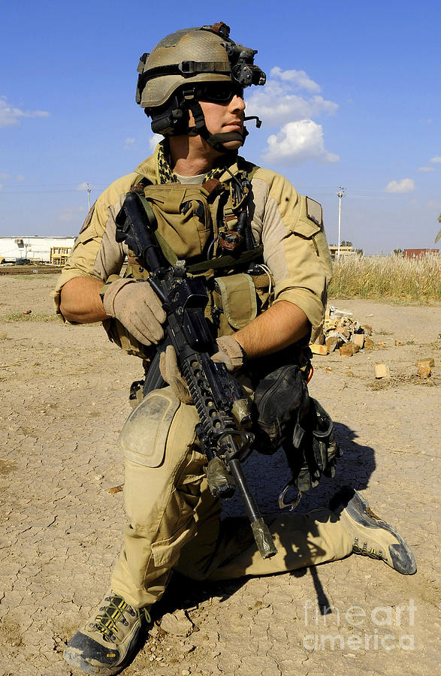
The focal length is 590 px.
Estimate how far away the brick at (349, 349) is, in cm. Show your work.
Edges: (339, 348), (359, 351)
Actual size: about 25.3 cm
Size in the image = sqrt((359 - 339)^2 + (351 - 348)^2) = 20 px
Distance from the camera = focal length * actual size / size in the image = 590 * 25.3 / 20 = 746.4 cm
